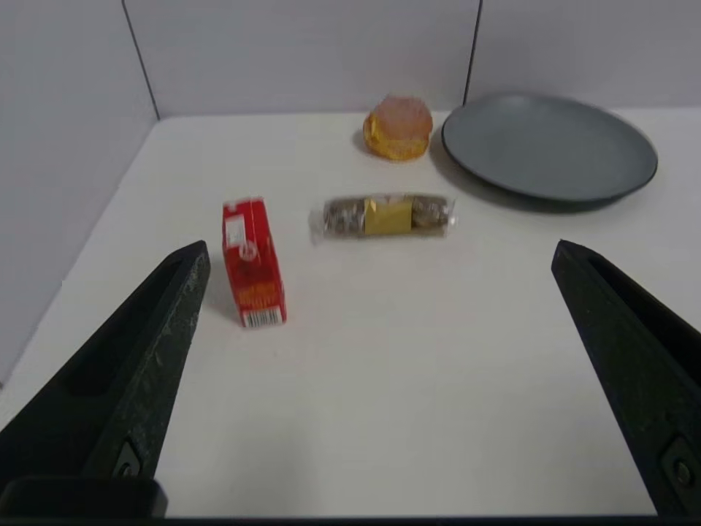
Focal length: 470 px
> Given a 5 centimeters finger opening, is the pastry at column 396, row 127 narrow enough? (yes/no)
No.
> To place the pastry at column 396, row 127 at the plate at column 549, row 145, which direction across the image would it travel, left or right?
Right.
